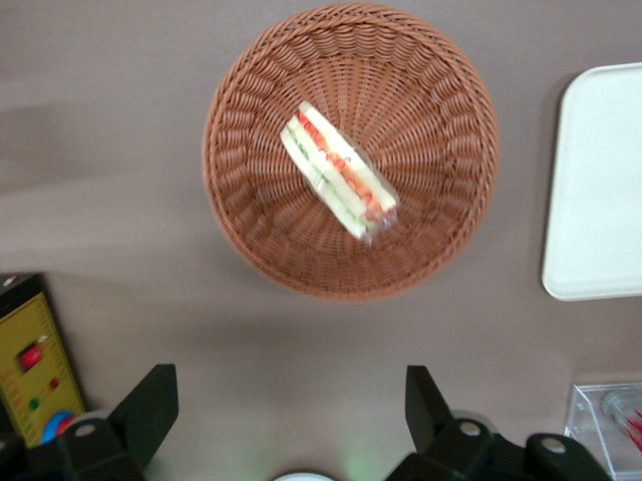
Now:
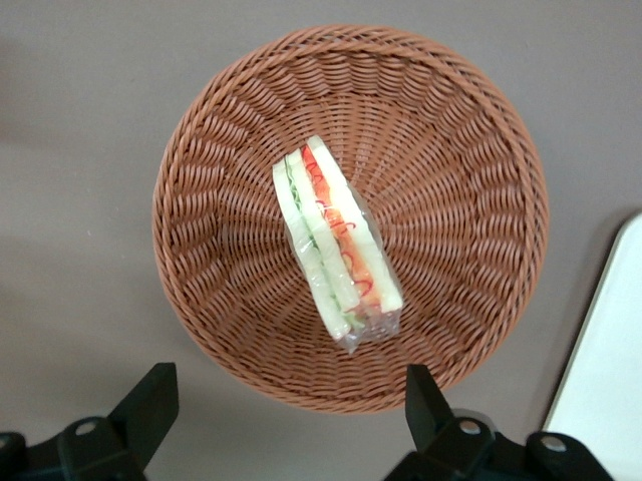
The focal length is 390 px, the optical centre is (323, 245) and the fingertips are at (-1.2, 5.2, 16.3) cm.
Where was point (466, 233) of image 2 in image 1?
[440, 138]
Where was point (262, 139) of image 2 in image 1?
[265, 116]
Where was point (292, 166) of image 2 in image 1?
[294, 129]
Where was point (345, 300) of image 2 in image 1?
[357, 210]
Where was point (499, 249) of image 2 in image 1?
[465, 142]
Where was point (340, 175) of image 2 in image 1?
[330, 126]
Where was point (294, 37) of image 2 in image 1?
[267, 34]
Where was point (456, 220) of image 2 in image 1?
[429, 131]
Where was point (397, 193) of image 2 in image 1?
[377, 124]
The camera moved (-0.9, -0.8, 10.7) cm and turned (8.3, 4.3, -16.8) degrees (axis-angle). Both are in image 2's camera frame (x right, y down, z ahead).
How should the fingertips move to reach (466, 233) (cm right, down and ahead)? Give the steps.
Same point in image 1: (440, 138)
Lens distortion: small
Corrected for the turn = (440, 138) rotated by (-8.3, -4.3, 16.8) degrees = (423, 230)
Parallax in x = 423 - 466 = -43 px
Pixels from centre = 423 - 323 = 100 px
Depth = (focal length * move right - pixels from centre * move ahead) / parallax = (390 * (-0.9) - 100 * 10.7) / (-43) = (-351 - 1070) / (-43) = -1421 / (-43) = 33.0 cm
Right of the camera = (x - centre x) * depth / focal length = (466 - 323) * 33.0 / 390 = 12.1 cm
Down from the camera = (y - centre y) * depth / focal length = (233 - 245) * 33.0 / 390 = -1.0 cm
From the fingertips = (right, down, depth) - fingertips = (12.1, -1.0, 33.0) - (-1.2, 5.2, 16.3) = (13.3, -6.2, 16.7) cm
Would closing now pinch that exact spot? no
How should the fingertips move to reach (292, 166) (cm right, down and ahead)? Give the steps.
Same point in image 1: (294, 129)
Lens distortion: small, but there's too little parallax to triangulate reliably
Depth: about 29.1 cm
Right of the camera = (x - centre x) * depth / focal length = (292 - 323) * 29.1 / 390 = -2.3 cm
Down from the camera = (y - centre y) * depth / focal length = (166 - 245) * 29.1 / 390 = -5.9 cm
From the fingertips = (right, down, depth) - fingertips = (-2.3, -5.9, 29.1) - (-1.2, 5.2, 16.3) = (-1.1, -11.1, 12.8) cm
Would closing now pinch that exact spot? no
